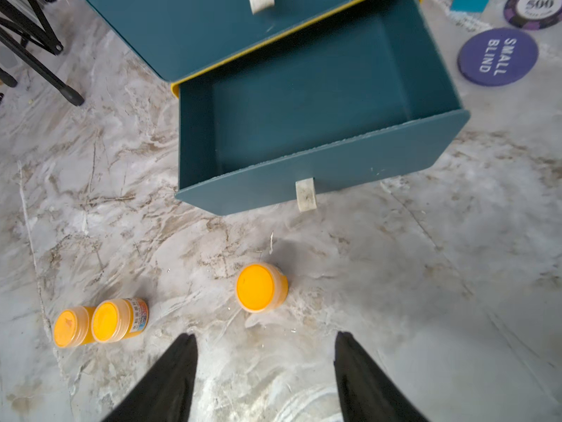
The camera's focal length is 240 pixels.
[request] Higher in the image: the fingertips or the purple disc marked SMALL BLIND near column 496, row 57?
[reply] The purple disc marked SMALL BLIND near column 496, row 57.
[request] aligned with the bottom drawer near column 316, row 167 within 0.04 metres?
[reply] Nope.
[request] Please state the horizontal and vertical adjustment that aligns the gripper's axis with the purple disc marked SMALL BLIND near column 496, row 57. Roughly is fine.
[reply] 0.18 metres right, then 0.10 metres up.
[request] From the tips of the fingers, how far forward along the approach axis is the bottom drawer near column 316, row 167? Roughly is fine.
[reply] 0.09 metres.
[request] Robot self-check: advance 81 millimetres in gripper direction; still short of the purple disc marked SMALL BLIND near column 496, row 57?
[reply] Yep.
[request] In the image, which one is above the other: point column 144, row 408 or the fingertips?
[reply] The fingertips.
